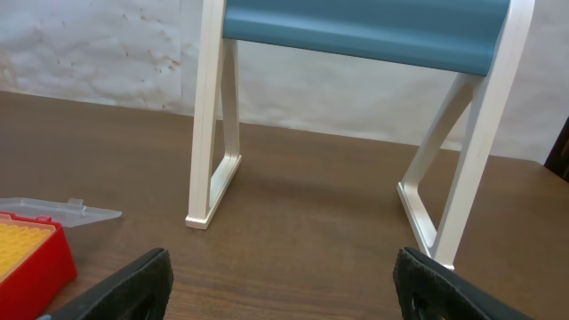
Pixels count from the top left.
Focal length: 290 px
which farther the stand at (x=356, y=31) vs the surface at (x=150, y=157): the surface at (x=150, y=157)
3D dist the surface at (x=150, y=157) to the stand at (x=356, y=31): 36.0 cm
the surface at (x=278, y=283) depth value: 29.3 cm
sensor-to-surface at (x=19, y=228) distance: 24.1 cm
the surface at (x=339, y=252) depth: 34.0 cm
